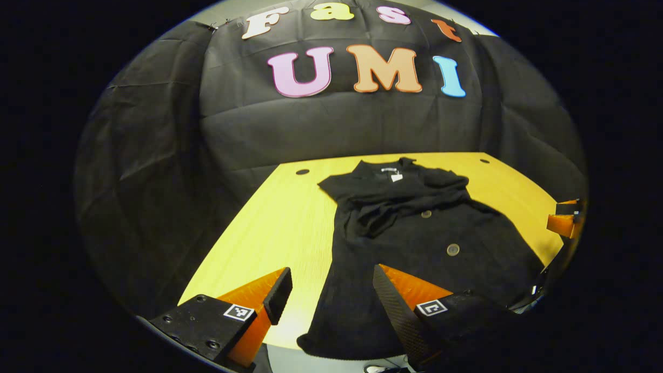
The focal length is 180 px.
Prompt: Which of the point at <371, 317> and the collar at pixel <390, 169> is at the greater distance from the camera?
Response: collar at pixel <390, 169>

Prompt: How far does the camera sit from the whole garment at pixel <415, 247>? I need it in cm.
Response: 24.0

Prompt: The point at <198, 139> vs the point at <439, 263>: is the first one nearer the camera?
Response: nope

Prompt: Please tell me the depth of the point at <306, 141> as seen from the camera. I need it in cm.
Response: 73.5

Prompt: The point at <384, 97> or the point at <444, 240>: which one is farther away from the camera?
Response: point at <384, 97>

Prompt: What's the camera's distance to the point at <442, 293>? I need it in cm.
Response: 6.9

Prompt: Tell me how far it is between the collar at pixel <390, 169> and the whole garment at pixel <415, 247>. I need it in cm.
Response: 32.7

